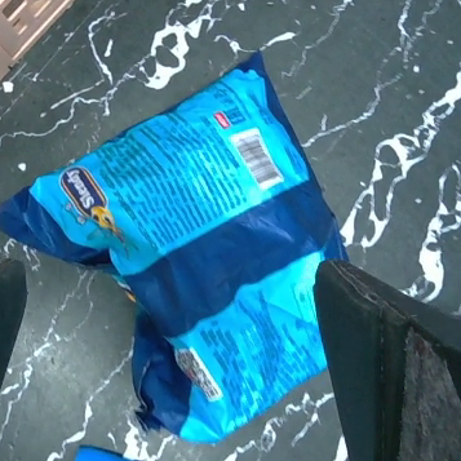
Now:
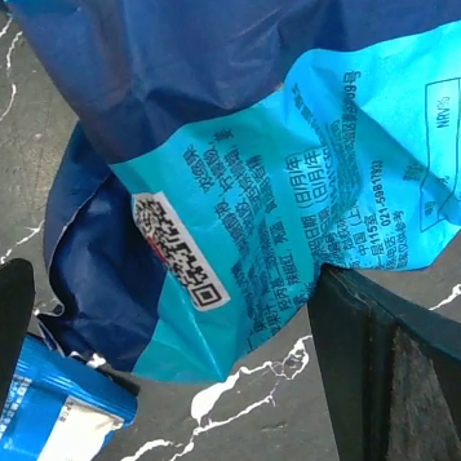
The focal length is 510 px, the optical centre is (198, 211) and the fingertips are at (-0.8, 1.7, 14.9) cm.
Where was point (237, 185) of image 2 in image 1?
[221, 343]
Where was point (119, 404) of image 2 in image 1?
out of view
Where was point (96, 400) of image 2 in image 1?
out of view
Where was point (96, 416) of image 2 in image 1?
out of view
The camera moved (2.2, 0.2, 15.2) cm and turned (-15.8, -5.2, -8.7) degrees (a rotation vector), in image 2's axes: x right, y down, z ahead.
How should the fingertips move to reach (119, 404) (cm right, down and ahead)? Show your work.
Match in image 1: out of view, so can't triangulate
Estimated depth ≈ 19.0 cm
Right of the camera = (x − centre x) × depth / focal length = (119 − 198) × 19.0 / 510 = -2.9 cm
Down from the camera = (y − centre y) × depth / focal length = (404 − 211) × 19.0 / 510 = 7.2 cm
Offset = (right, down, depth) − fingertips = (-2.9, 7.2, 19.0) − (-0.8, 1.7, 14.9) = (-2.1, 5.5, 4.1) cm
Between the fingers? no
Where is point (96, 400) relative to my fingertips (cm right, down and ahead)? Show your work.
Match in image 1: out of view, so can't triangulate
Estimated depth ≈ 18.8 cm
Right of the camera = (x − centre x) × depth / focal length = (96 − 198) × 18.8 / 510 = -3.8 cm
Down from the camera = (y − centre y) × depth / focal length = (400 − 211) × 18.8 / 510 = 7.0 cm
Offset = (right, down, depth) − fingertips = (-3.8, 7.0, 18.8) − (-0.8, 1.7, 14.9) = (-3.0, 5.3, 3.9) cm
Between the fingers? no
